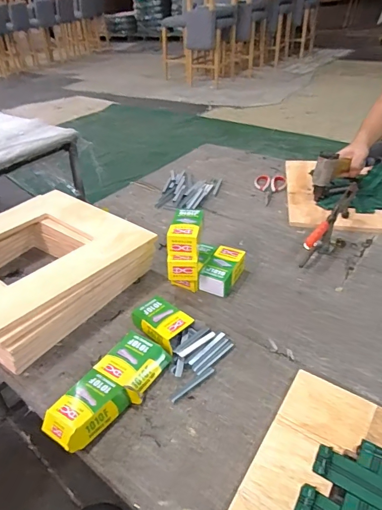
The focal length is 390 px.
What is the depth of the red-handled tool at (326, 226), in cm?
97.5
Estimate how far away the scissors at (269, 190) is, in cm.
125.5
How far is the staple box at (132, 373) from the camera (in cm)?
71.9
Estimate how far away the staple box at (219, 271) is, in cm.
90.7
